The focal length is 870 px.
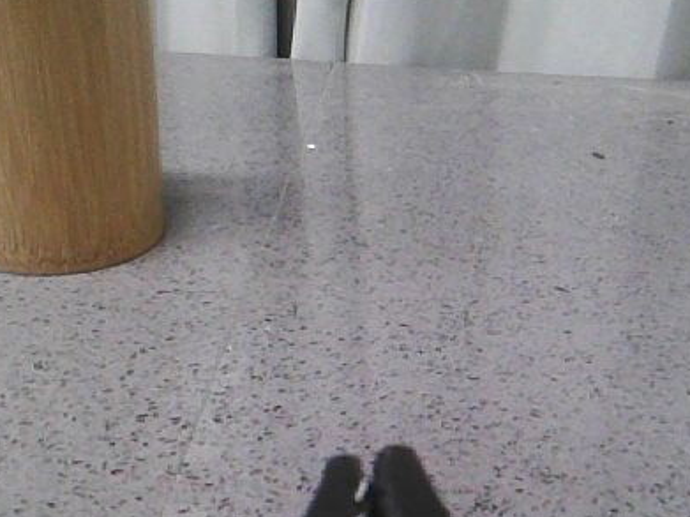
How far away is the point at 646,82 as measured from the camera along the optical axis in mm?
636

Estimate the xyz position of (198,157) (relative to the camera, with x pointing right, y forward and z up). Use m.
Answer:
(-0.077, 0.459, 0.053)

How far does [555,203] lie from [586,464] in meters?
0.200

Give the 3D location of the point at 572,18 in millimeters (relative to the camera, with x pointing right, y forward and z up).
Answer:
(173, 662, 182)

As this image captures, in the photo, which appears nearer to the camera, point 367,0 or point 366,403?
point 366,403

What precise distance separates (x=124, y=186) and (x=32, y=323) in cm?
6.3

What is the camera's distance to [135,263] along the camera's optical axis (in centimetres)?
34.1

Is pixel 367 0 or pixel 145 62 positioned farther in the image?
pixel 367 0

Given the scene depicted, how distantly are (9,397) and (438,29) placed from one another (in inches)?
19.30

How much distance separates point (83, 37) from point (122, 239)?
7.7cm

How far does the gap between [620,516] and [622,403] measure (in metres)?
0.052

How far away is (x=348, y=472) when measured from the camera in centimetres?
10.5

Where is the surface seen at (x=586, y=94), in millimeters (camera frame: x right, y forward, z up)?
(167, 599, 113)

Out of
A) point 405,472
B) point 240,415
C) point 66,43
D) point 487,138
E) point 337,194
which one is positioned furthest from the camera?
point 487,138

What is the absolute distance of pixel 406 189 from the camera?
1.404 feet

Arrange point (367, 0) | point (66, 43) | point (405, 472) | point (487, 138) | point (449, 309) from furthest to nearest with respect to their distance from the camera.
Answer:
point (367, 0), point (487, 138), point (449, 309), point (66, 43), point (405, 472)

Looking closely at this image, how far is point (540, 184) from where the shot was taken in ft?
1.449

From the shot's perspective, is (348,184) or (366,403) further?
(348,184)

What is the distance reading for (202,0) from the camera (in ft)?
2.153

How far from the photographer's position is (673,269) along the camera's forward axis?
35.6cm

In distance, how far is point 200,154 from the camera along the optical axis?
465 mm

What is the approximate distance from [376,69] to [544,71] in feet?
0.460

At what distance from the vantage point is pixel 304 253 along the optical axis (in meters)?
0.358
